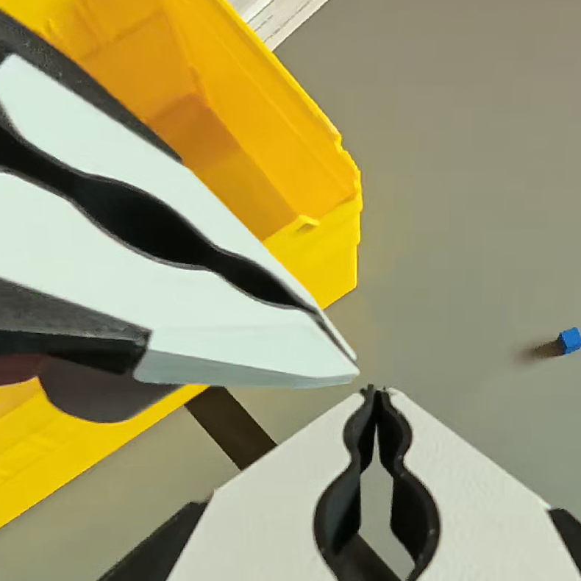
sensor-to-surface at <462, 249> distance (cm): 37
farther target (the surface at <187, 413>, the surface at <75, 434>): surface at <187, 413>
depth to the surface at <537, 344> (cm): 33
the surface at <46, 478> z-depth (cm): 32
depth of the surface at <375, 279> (cm): 37
the surface at <523, 386> depth (from camera) (cm): 32
